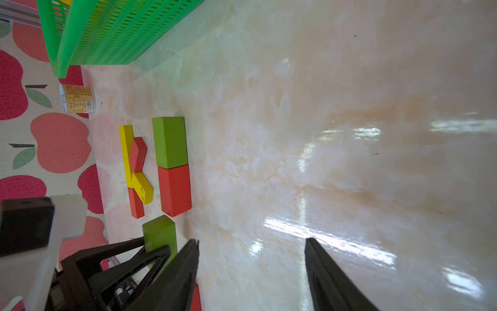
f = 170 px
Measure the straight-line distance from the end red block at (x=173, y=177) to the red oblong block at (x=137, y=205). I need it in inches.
Roughly 8.1 inches.

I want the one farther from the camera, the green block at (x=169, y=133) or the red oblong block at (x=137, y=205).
The red oblong block is deeper.

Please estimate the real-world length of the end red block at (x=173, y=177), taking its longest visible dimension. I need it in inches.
Maybe 2.3 inches.

